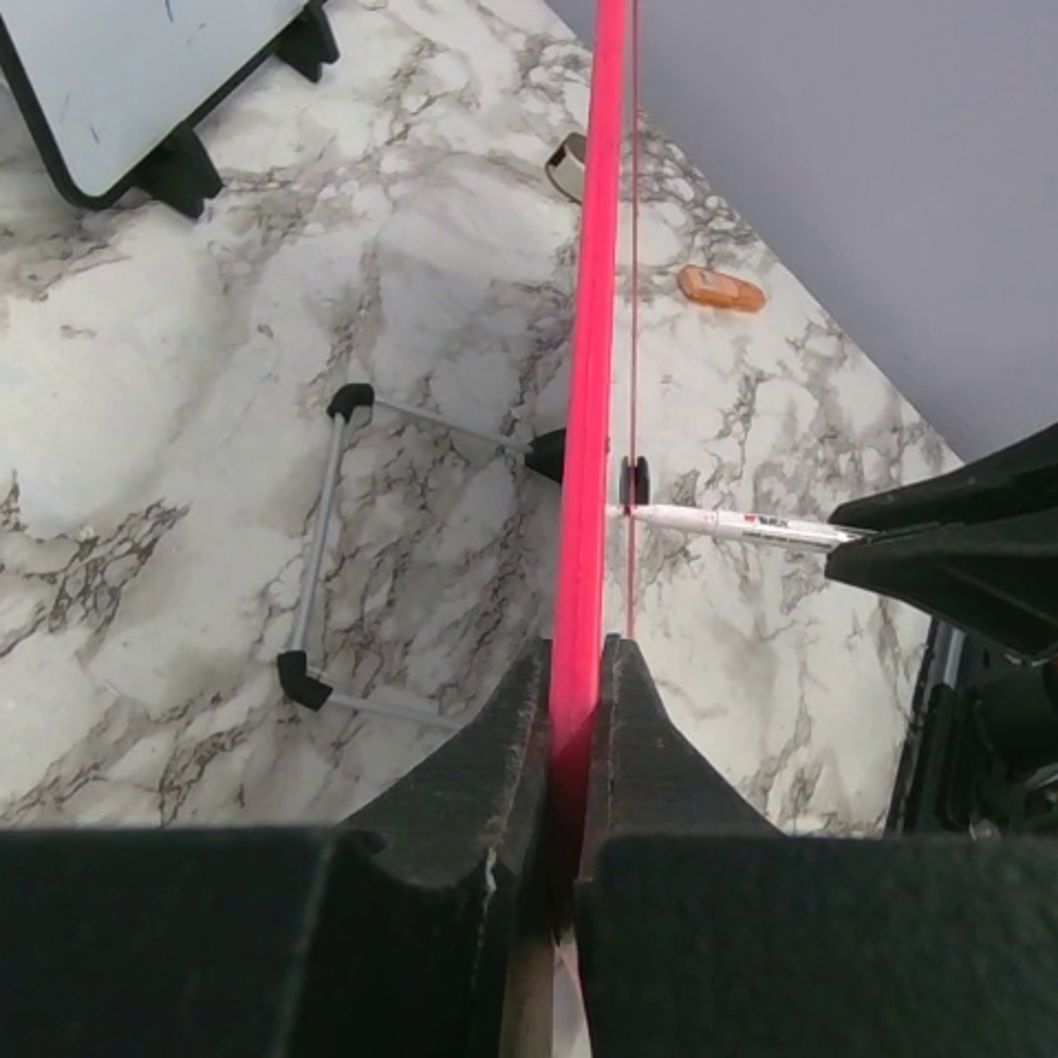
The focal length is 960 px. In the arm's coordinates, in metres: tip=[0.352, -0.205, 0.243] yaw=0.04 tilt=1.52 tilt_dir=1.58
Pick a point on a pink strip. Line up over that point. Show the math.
Pink strip: at (569, 693)
Where the gripper would land: (179, 953)
Error right in the picture: about -0.018 m (as if seen from straight overhead; perspective puts the point's pixel right of the landing spot)
Error up in the picture: about -0.021 m (as if seen from straight overhead; perspective puts the point's pixel above the landing spot)
Picture right, in the arm's axes = (cos(yaw), sin(yaw)) = (cos(0.04), sin(0.04)) = (0.999, 0.040)
Picture up, in the arm's axes = (-sin(yaw), cos(yaw)) = (-0.040, 0.999)
Move = error right * picture right + error up * picture up = -0.018 * (0.999, 0.040) + (-0.021) * (-0.040, 0.999) = (-0.017, -0.022) m
New position = tip + move = (0.352, -0.205) + (-0.017, -0.022) = (0.335, -0.227) m
Length of the move = sqrt((-0.017)^2 + (-0.022)^2) = 0.028 m
Lined up already (within 0.02 m)? 0.028 >= 0.02, so no
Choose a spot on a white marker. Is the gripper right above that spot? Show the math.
White marker: at (792, 534)
Where the gripper would land: (179, 953)
Error right in the picture: about 0.126 m
Error up in the picture: about 0.120 m
Picture right, in the arm's axes = (cos(yaw), sin(yaw)) = (cos(0.04), sin(0.04)) = (0.999, 0.040)
Picture up, in the arm's axes = (-sin(yaw), cos(yaw)) = (-0.040, 0.999)
Move = error right * picture right + error up * picture up = 0.126 * (0.999, 0.040) + 0.120 * (-0.040, 0.999) = (0.121, 0.125) m
New position = tip + move = (0.352, -0.205) + (0.121, 0.125) = (0.473, -0.080) m
Length of the move = sqrt(0.121^2 + 0.125^2) = 0.174 m
Lined up (within 0.02 m)? 0.174 >= 0.02, so no
